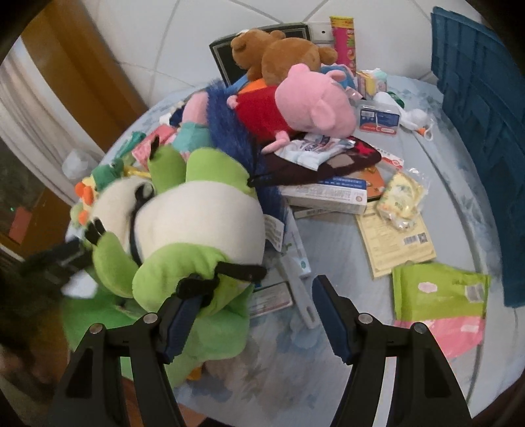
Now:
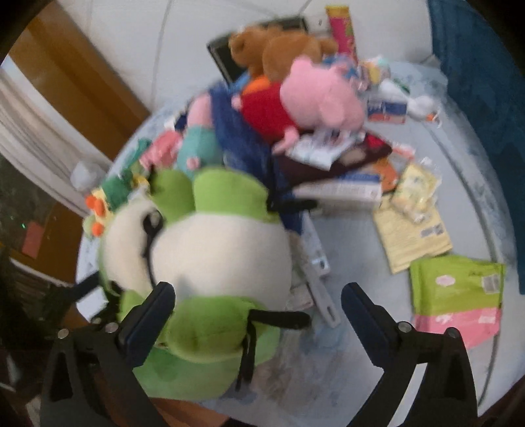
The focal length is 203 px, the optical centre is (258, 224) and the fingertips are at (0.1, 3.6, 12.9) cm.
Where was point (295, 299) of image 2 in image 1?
[274, 297]
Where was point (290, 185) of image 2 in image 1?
[276, 180]
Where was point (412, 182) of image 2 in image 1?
[398, 190]
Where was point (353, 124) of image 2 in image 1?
[344, 130]
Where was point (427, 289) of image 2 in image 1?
[408, 295]
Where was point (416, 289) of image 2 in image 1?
[397, 294]
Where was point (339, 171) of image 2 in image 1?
[327, 174]
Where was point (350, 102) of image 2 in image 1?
[342, 109]
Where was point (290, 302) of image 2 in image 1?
[269, 299]
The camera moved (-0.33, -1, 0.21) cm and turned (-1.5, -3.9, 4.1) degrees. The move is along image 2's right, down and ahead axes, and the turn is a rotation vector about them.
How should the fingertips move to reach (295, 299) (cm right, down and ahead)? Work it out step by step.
Match in image 1: (274, 297)
Lens distortion: small
Corrected for the turn = (274, 297) rotated by (1.5, 3.9, -4.1) degrees = (293, 290)
Disparity in y = 290 − 299 = -9 px, too small to triangulate
Depth by eye ≈ 21.6 cm
Right of the camera ≈ 4.2 cm
Down from the camera ≈ 8.4 cm
From the fingertips = (right, down, depth) − fingertips = (4.2, 8.4, 21.6) − (0.1, 3.6, 12.9) = (4.1, 4.8, 8.7) cm
Between the fingers? no
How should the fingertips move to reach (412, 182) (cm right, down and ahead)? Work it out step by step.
Match in image 1: (398, 190)
Lens distortion: large, but it has little effect on this depth
Corrected for the turn = (398, 190) rotated by (1.5, 3.9, -4.1) degrees = (417, 172)
Disparity in y = 172 − 182 = -10 px
Pixels from centre = 172 − 224 = -52 px
Depth = (focal length × move down − pixels from centre × move ahead) / disparity = (203 × (-1) − (-52) × 0.21) / (-10) = (-203 − (-10.92)) / (-10) = -192.08 / (-10) = 19.2 cm
Right of the camera ≈ 18.9 cm
Down from the camera ≈ -5.2 cm
From the fingertips = (right, down, depth) − fingertips = (18.9, -5.2, 19.2) − (0.1, 3.6, 12.9) = (18.8, -8.8, 6.3) cm
Between the fingers? no
